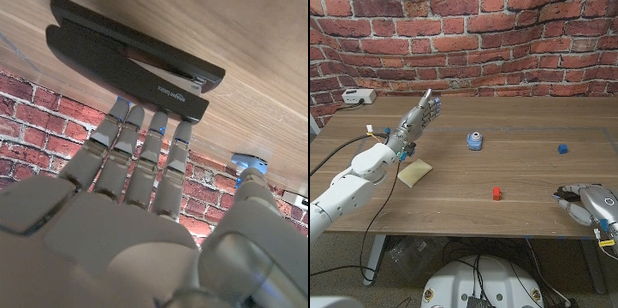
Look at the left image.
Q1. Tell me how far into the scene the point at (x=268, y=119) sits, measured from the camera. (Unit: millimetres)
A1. 229

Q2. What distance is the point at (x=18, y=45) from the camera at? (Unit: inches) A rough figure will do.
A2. 13

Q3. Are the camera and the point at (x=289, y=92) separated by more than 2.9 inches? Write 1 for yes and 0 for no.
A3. 1

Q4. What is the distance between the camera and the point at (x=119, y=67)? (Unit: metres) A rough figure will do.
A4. 0.15

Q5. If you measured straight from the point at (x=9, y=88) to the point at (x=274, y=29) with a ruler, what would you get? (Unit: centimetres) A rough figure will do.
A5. 84

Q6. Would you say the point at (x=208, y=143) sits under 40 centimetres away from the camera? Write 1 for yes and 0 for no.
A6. 0

